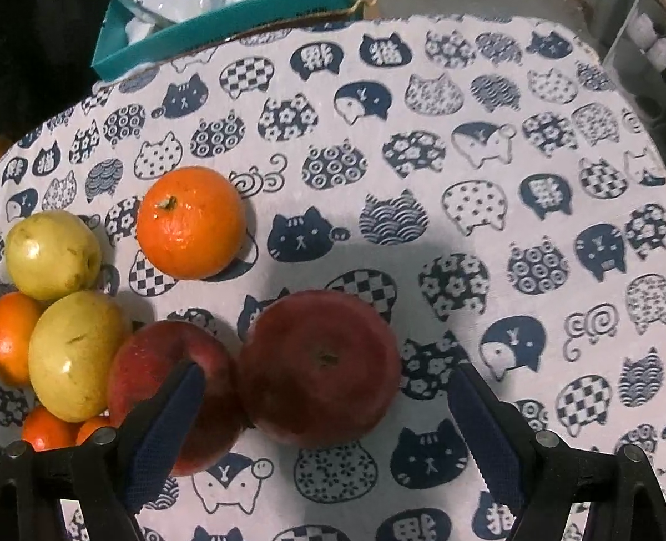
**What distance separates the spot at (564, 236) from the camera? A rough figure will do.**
18 centimeters.

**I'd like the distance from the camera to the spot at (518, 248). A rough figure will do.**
18 centimeters.

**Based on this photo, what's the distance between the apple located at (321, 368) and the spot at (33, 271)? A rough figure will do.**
18 centimeters.

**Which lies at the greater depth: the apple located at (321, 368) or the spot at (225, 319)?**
The spot at (225, 319).

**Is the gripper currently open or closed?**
The gripper is open.

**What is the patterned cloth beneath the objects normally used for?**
Covering a table

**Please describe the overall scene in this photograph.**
Several round fruits in red, orange and yellow are gathered on the left and in the middle of a white cloth printed with dark blue animal figures. Two dark gripper fingers reach in from the bottom of the view. Part of a teal box with pale contents is visible at the top left.

